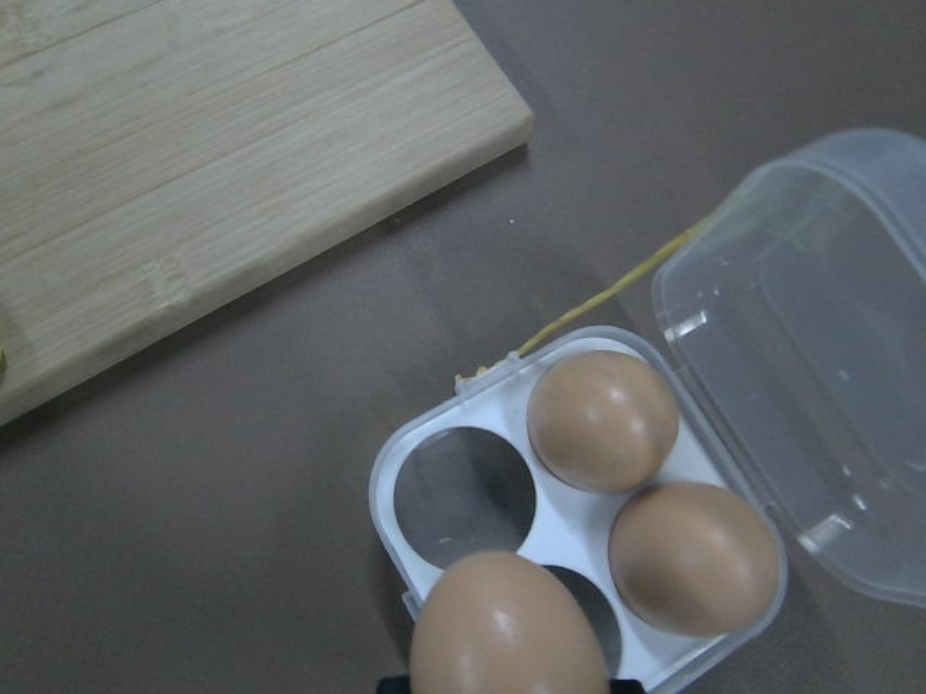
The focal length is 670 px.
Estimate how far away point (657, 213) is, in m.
0.265
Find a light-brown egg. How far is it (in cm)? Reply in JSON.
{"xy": [505, 629], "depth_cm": 13.7}
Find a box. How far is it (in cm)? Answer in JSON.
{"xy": [387, 490], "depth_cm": 19.5}
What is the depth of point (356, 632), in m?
0.213
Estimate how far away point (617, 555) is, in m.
0.195
